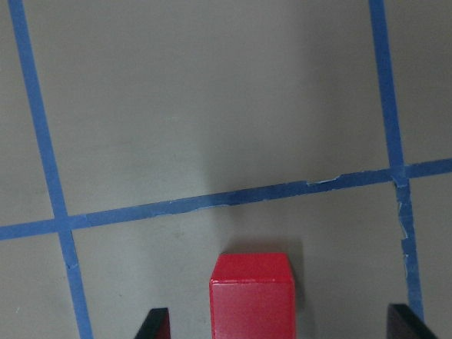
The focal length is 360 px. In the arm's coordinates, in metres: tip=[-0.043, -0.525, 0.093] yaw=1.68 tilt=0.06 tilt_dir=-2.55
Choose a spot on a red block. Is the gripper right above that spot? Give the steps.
Red block: at (251, 284)
Spot straight below the gripper: (272, 281)
Gap right in the picture ~ -0.012 m
Gap up in the picture ~ -0.001 m
Picture right, in the arm's axes = (cos(yaw), sin(yaw)) = (cos(1.68), sin(1.68)) = (-0.109, 0.994)
Picture up, in the arm's axes = (-sin(yaw), cos(yaw)) = (-0.994, -0.109)
Move = gap right * picture right + gap up * picture up = -0.012 * (-0.109, 0.994) + (-0.001) * (-0.994, -0.109) = (0.002, -0.012) m
New position = tip + move = (-0.043, -0.525) + (0.002, -0.012) = (-0.041, -0.537) m
Length of the move = sqrt(0.002**2 + (-0.012)**2) = 0.012 m
Lined up (within 0.02 m)? 0.012 < 0.02, so yes
